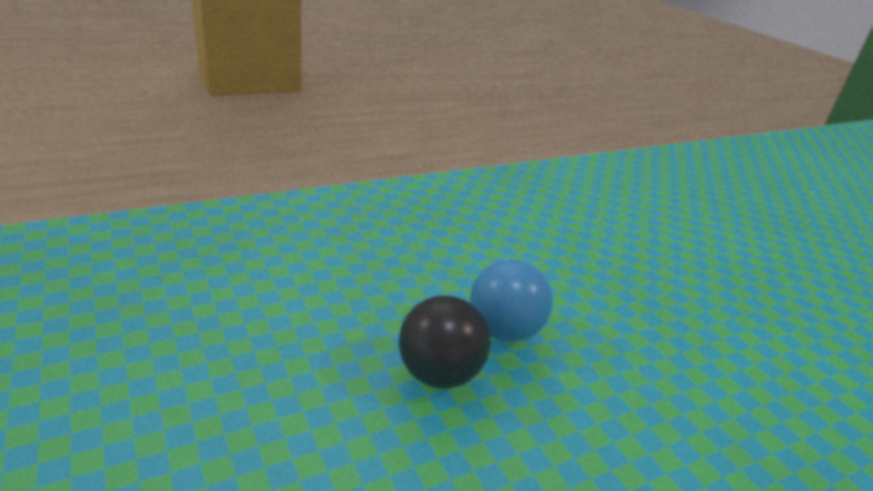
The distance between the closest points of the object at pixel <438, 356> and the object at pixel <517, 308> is 0.7 cm.
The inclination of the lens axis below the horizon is 32 degrees.
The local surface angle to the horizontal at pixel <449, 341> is 48 degrees.
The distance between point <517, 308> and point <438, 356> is 4.9 cm.
